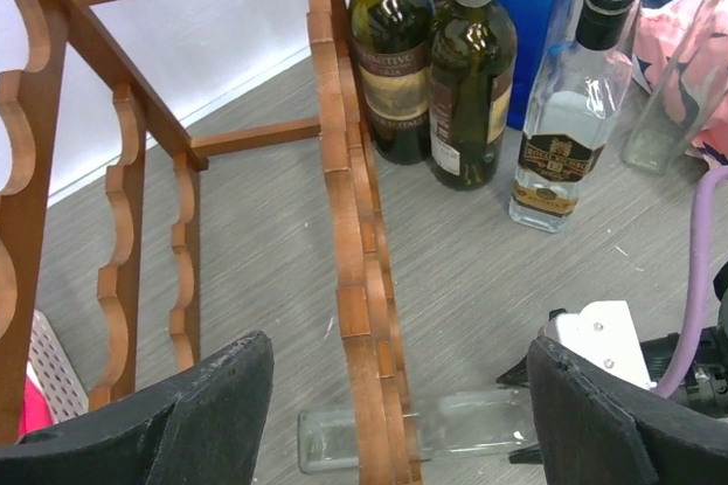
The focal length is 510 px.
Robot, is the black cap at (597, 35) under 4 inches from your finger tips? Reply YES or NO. NO
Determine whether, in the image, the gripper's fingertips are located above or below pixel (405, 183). below
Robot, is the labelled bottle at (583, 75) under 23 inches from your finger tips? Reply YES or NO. YES
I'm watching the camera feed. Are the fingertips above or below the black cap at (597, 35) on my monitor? below
